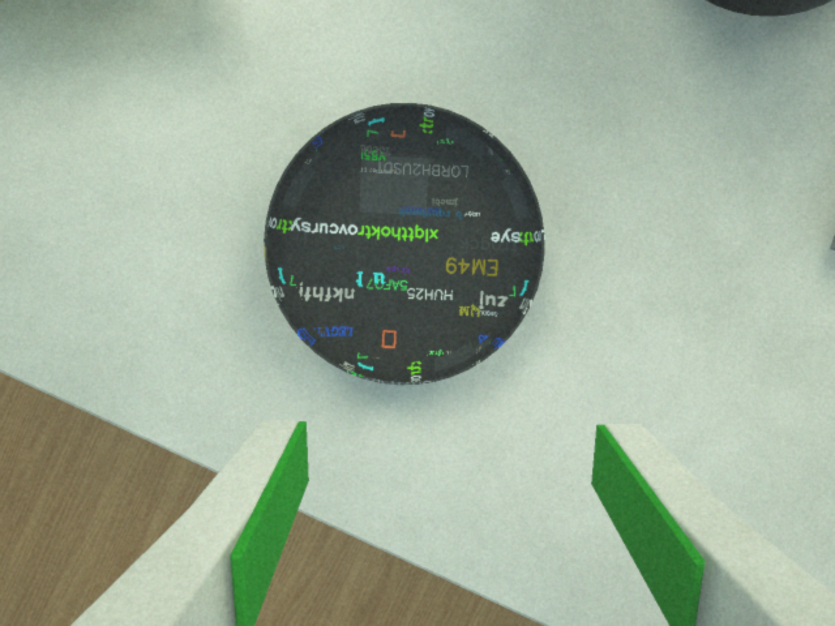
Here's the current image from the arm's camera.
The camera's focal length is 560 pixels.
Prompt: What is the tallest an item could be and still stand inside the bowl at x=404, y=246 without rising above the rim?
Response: 0.8 in

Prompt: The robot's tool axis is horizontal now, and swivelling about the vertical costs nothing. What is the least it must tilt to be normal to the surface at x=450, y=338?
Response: 55 deg

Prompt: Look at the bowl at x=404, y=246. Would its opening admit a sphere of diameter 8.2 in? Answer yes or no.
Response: No

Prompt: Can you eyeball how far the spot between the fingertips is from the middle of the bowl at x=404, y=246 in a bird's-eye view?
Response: 1.7 in

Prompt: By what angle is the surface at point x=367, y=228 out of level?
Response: 0 deg

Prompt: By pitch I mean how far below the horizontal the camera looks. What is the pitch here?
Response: 86 deg

